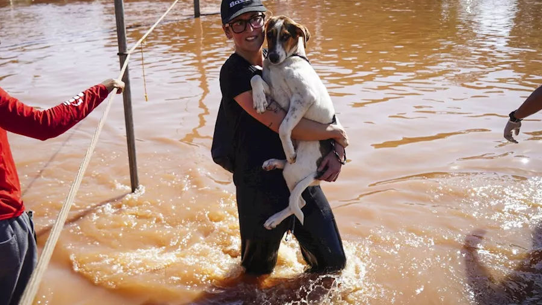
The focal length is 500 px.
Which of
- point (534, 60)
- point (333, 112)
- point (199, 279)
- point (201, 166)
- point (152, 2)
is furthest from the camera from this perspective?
point (152, 2)

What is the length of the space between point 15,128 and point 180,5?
1822 centimetres

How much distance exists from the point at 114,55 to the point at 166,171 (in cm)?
634

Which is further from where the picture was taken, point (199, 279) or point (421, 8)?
point (421, 8)

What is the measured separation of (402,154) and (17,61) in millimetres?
8749

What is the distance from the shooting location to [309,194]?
2.67 metres

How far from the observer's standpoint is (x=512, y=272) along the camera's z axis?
11.5 feet

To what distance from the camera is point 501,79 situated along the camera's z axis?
7.78 meters

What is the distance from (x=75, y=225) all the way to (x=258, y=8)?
9.06ft

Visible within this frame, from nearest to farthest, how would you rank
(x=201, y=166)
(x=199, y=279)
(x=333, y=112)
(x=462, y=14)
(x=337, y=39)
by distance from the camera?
(x=333, y=112)
(x=199, y=279)
(x=201, y=166)
(x=337, y=39)
(x=462, y=14)

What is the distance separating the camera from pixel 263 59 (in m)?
2.63

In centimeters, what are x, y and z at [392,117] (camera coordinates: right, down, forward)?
(150, -43, 640)

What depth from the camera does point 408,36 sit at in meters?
11.1

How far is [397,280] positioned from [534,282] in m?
0.85

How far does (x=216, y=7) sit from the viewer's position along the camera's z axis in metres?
18.4

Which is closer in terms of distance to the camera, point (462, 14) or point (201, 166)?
point (201, 166)

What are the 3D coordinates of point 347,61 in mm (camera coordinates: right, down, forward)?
(1376, -1658, 9237)

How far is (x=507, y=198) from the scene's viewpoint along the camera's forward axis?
4532 mm

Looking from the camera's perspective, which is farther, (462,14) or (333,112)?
(462,14)

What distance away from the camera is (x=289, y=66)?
2.48 m

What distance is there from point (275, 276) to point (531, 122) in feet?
14.3

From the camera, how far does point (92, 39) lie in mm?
12718

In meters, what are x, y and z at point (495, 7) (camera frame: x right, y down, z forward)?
(6.40, -4.15, 14.85)
